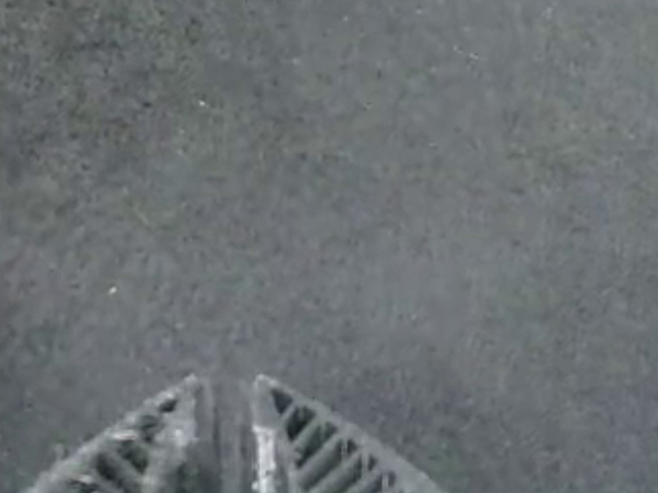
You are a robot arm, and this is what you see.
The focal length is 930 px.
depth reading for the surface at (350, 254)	18.6 cm
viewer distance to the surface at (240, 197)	18.4 cm
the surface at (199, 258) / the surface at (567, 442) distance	8.1 cm
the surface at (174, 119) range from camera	18.6 cm
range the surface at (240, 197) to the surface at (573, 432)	8.1 cm
